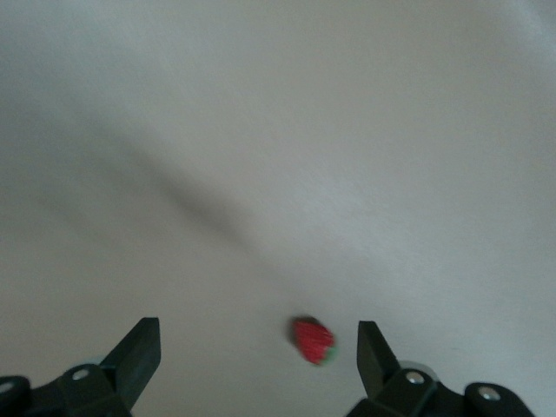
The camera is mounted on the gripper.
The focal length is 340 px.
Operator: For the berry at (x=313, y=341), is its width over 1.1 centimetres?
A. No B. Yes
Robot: B. Yes
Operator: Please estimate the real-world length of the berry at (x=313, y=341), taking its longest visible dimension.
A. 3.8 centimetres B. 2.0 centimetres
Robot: A. 3.8 centimetres
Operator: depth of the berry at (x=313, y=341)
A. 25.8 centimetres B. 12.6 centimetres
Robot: A. 25.8 centimetres
